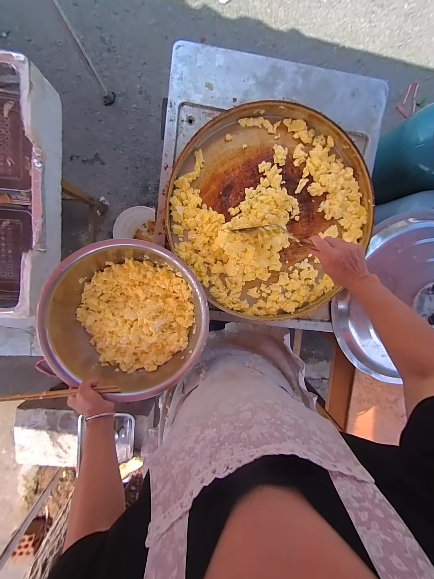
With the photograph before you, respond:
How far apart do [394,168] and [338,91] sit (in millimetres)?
491

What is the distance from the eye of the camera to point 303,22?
1.142m

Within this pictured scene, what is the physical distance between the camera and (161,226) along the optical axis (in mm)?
630

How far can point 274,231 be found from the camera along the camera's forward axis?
1.933ft

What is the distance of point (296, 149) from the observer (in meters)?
0.579

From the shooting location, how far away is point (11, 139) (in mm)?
543

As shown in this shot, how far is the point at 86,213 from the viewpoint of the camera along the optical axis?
123.5cm

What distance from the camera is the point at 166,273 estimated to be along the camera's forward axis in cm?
59.8

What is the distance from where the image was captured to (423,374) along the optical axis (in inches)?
12.23

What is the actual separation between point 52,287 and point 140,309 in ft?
0.673

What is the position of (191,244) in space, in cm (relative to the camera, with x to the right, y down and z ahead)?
(-7.2, -12.5, 59.5)

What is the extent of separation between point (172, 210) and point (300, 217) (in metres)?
0.356

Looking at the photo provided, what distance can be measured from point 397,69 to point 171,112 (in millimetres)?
1523

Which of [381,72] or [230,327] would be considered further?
[381,72]

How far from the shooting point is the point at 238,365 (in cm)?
57.5

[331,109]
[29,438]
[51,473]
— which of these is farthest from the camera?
[51,473]

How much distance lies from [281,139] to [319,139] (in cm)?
10.2

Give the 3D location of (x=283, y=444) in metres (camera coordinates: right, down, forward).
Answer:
(0.067, 0.154, 0.215)

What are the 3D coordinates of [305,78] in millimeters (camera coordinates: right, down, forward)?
(243, -580, 594)

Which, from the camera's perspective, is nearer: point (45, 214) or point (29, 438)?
point (45, 214)

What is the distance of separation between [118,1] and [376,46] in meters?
1.379

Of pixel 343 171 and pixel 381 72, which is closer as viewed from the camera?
pixel 343 171

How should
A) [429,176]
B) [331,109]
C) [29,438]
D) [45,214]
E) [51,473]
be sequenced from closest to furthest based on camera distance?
[45,214], [331,109], [429,176], [29,438], [51,473]
